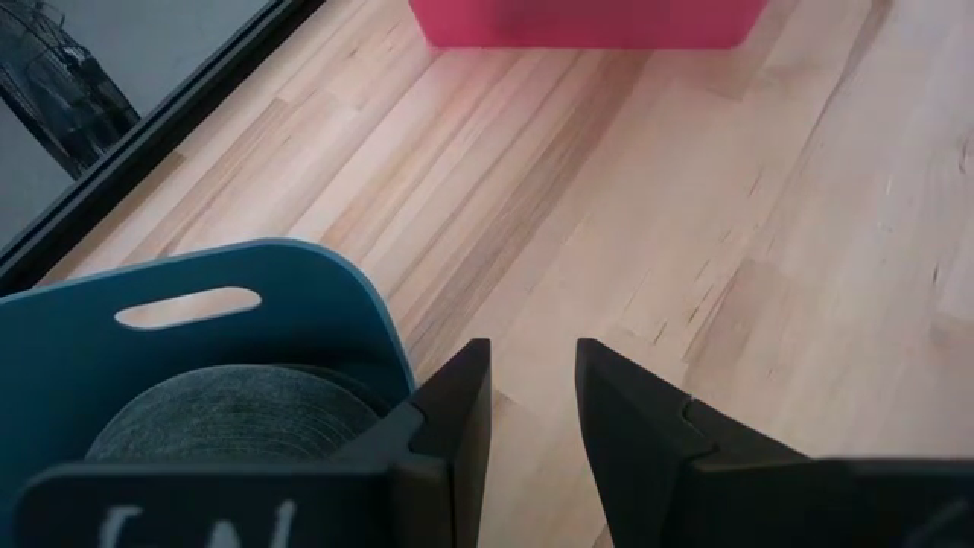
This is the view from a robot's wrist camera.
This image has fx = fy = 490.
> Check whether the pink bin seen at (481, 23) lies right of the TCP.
no
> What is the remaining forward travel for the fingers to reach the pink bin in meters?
about 0.297 metres
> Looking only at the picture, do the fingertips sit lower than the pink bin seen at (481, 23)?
yes
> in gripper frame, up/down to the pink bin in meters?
up: 0.108 metres
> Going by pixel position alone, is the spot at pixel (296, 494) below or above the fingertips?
below
